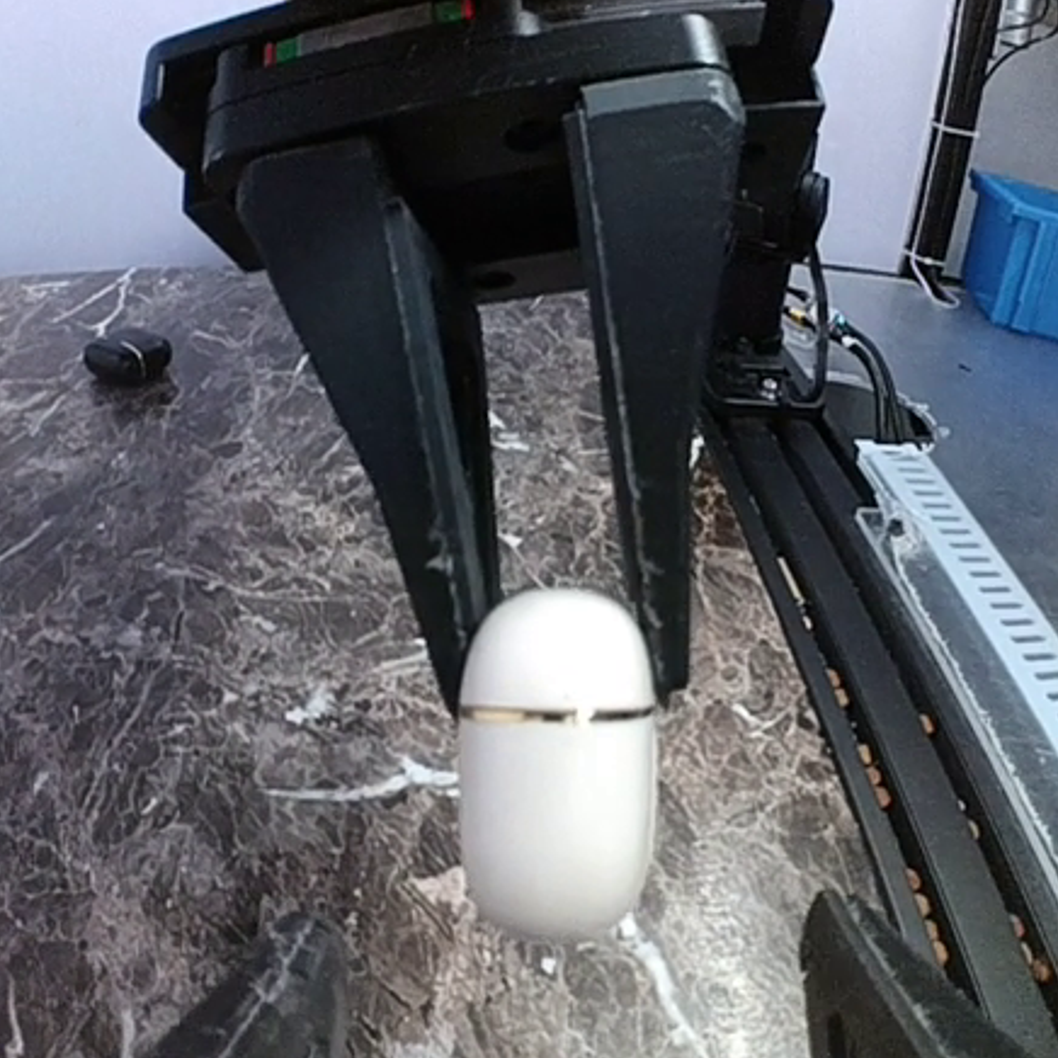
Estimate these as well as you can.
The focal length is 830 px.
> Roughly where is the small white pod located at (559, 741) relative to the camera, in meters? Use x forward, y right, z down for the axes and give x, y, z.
0.084, 0.000, 0.024
